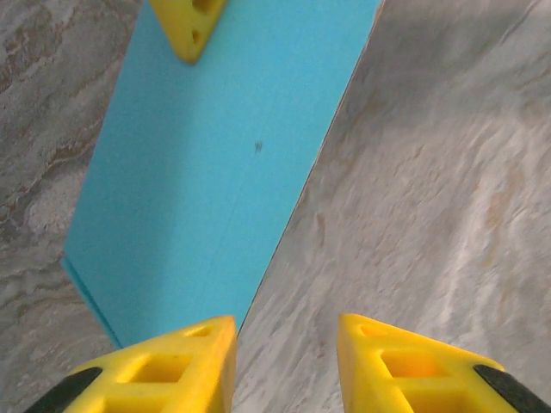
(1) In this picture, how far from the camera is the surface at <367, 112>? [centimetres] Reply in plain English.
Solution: 25.4 centimetres, roughly.
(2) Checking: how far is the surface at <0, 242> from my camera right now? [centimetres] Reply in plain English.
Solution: Maybe 25.5 centimetres.
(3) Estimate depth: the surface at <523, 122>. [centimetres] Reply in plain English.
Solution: It's 24.5 centimetres away.
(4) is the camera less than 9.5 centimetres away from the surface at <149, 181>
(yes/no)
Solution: No.
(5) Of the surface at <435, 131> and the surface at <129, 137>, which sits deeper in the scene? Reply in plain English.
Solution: The surface at <435, 131> is further away.
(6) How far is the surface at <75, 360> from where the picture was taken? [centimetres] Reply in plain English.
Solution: 23.6 centimetres from the camera.
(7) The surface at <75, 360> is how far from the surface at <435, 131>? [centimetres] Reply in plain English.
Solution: I get 30.8 centimetres.
